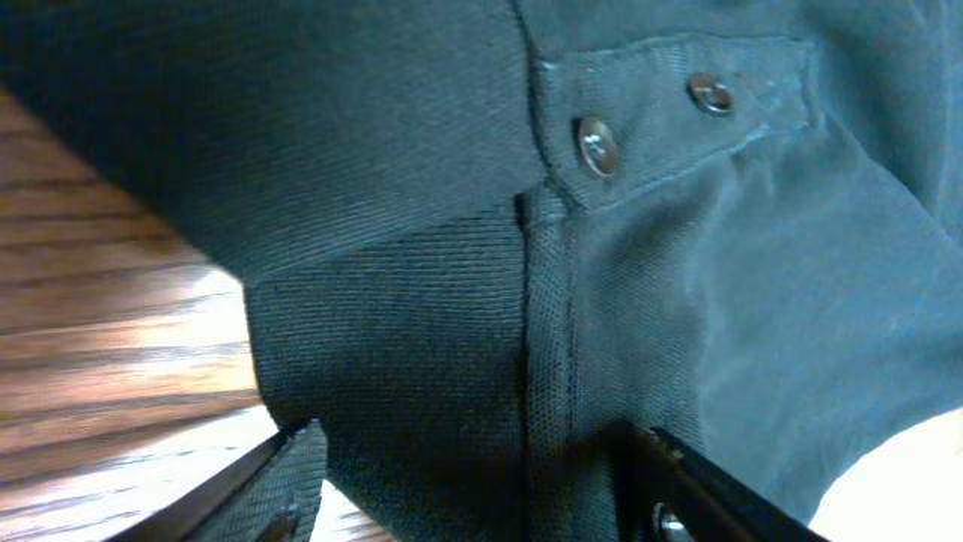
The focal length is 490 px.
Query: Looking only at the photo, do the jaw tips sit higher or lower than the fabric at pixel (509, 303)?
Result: lower
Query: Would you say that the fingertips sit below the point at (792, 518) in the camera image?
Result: no
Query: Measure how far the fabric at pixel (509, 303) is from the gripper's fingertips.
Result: approx 28 mm
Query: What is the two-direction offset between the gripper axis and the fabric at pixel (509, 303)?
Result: right 6 mm, up 22 mm
